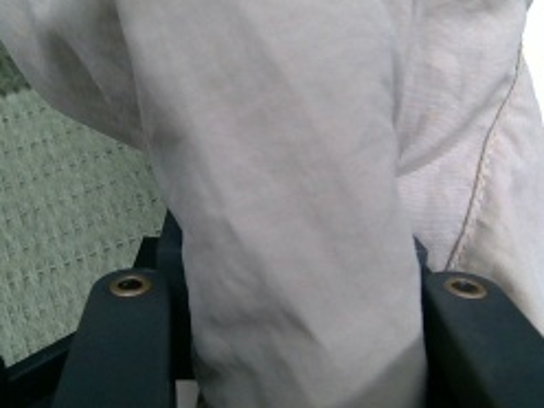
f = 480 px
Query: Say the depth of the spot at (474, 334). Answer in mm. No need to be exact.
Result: The spot at (474, 334) sits about 68 mm away.
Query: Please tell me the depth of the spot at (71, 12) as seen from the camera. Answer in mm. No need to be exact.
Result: The camera is 75 mm from the spot at (71, 12).
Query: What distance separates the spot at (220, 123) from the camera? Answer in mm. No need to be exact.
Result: Depth: 68 mm.
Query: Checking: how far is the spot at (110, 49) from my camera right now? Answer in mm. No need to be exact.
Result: Close to 75 mm.
